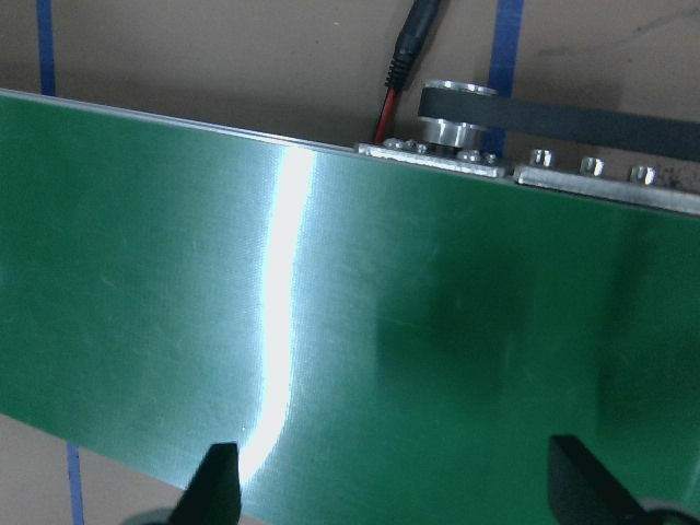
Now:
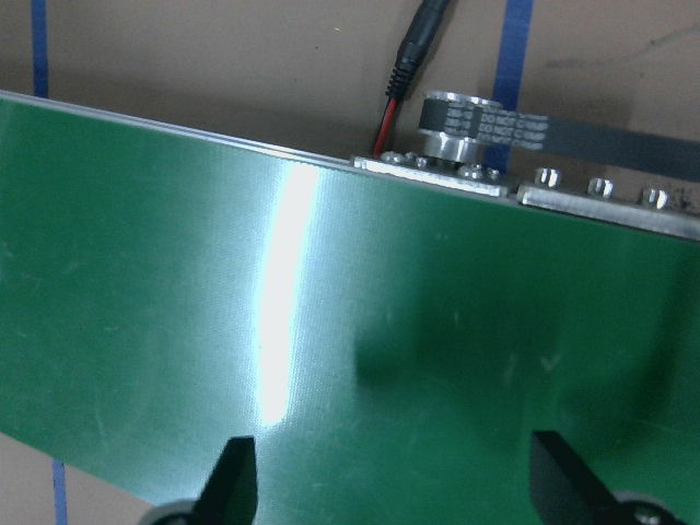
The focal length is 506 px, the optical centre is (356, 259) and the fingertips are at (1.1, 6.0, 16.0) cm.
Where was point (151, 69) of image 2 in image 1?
[154, 66]
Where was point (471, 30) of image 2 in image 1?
[467, 21]
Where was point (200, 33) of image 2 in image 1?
[204, 31]
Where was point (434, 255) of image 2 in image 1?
[435, 234]
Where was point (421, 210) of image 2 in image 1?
[422, 192]
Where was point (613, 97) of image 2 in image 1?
[603, 82]
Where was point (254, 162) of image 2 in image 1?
[253, 150]
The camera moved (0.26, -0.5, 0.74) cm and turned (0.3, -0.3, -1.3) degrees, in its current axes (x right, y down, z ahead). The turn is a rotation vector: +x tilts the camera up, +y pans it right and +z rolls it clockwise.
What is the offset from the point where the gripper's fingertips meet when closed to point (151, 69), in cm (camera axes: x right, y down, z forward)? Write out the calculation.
In image 1: (154, 66)
Lens distortion: small, but the point shifts too little to triangulate reliably
Estimated depth: about 25.0 cm
Right of the camera = (x - centre x) * depth / focal length = (151 - 356) * 25.0 / 506 = -10.1 cm
Down from the camera = (y - centre y) * depth / focal length = (69 - 259) * 25.0 / 506 = -9.4 cm
From the fingertips = (right, down, depth) - fingertips = (-10.1, -9.4, 25.0) - (1.1, 6.0, 16.0) = (-11.2, -15.4, 9.0) cm
Between the fingers? no
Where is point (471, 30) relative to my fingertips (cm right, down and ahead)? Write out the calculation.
In image 1: (467, 21)
Lens distortion: small
Corrected for the turn = (467, 21) rotated by (-0.3, 0.3, 1.3) degrees = (475, 27)
Shift in x = 475 - 471 = 4 px, too small to triangulate
Estimated depth: about 20.0 cm
Right of the camera = (x - centre x) * depth / focal length = (471 - 356) * 20.0 / 506 = 4.5 cm
Down from the camera = (y - centre y) * depth / focal length = (30 - 259) * 20.0 / 506 = -9.1 cm
From the fingertips = (right, down, depth) - fingertips = (4.5, -9.1, 20.0) - (1.1, 6.0, 16.0) = (3.4, -15.1, 4.0) cm
Between the fingers? no
